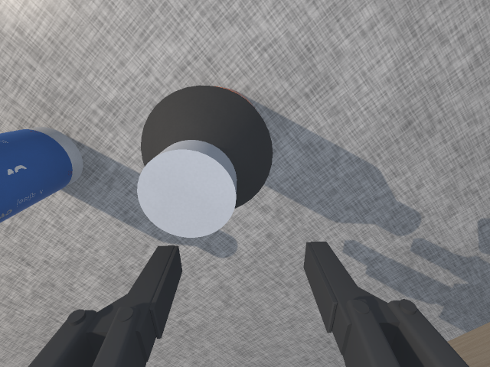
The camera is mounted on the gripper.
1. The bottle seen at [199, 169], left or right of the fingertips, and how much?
0.5 inches left
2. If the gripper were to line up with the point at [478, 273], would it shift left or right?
Right
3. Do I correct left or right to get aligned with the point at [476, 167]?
Right
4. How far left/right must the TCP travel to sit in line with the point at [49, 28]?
5.9 inches left
